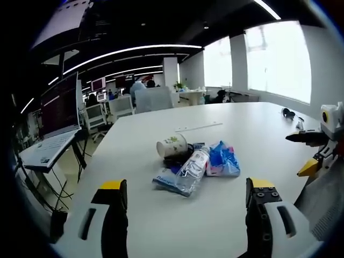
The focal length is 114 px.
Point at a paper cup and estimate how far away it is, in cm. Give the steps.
Location: (172, 145)
Opposite edges: (158, 153), (187, 141)
Size in the image = sqrt((187 - 158)^2 + (153 - 141)^2) = 31 px
Real size ≈ 9.9 cm
Distance from the camera = focal length * real size / size in the image = 114 * 9.9 / 31 = 36.4 cm
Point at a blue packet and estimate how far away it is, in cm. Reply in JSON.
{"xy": [221, 160], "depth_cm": 30.0}
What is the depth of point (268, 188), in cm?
6.9
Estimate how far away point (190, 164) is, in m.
0.26
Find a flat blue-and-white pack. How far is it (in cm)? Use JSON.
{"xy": [162, 177], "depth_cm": 28.6}
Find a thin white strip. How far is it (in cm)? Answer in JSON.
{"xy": [197, 126], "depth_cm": 63.8}
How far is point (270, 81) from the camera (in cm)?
179.2
